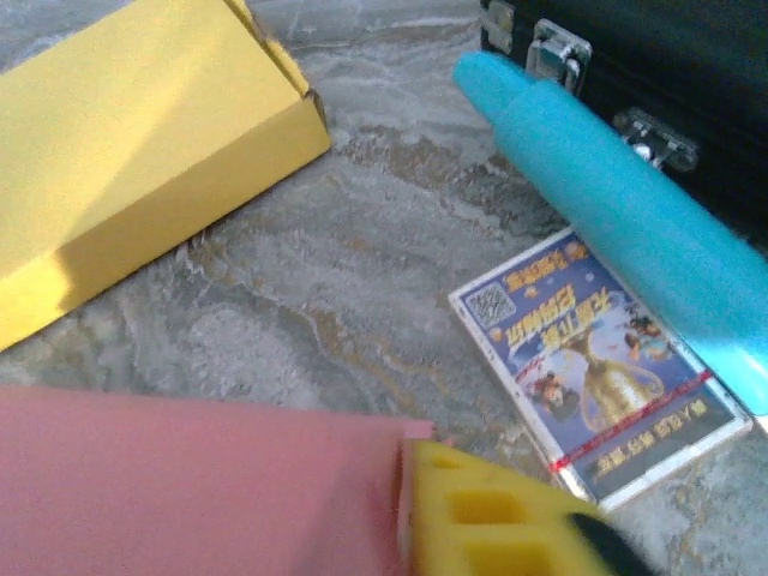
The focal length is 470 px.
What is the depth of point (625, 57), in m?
0.166
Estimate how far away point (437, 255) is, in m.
0.207
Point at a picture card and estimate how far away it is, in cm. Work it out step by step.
Position in the image: (600, 360)
Edge pixels: (532, 247), (668, 474)
Apparent span = sqrt((668 - 532)^2 + (474 - 247)^2) = 265 px
True span ≈ 8.8 cm
Distance from the camera = focal length * true span / apparent span = 470 * 8.8 / 265 = 15.6 cm
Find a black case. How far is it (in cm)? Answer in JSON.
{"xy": [672, 60], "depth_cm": 15.4}
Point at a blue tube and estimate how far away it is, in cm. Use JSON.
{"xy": [613, 191], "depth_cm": 15.8}
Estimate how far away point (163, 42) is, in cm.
24.0
